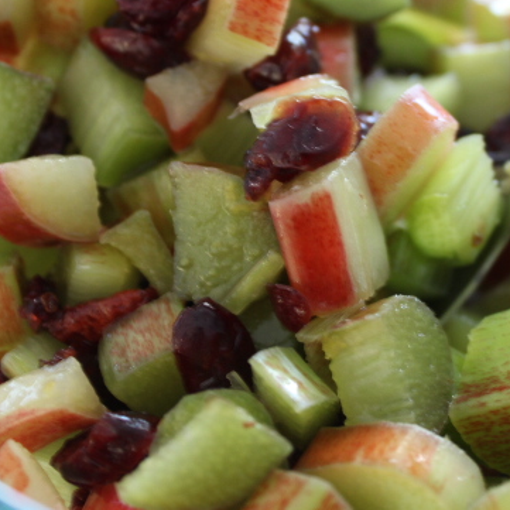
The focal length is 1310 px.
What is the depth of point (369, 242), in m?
0.16
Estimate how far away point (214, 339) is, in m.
0.15
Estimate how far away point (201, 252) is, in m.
0.16
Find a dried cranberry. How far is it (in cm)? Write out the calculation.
Pixel: (300, 141)
Opposite edges: (246, 177), (353, 109)
Size in pixels = √((353 − 246)² + (177 − 109)²) = 127 px
True size ≈ 1.5 cm
Distance = focal length × true size / size in pixels = 1310 × 1.5 / 127 = 15.5 cm
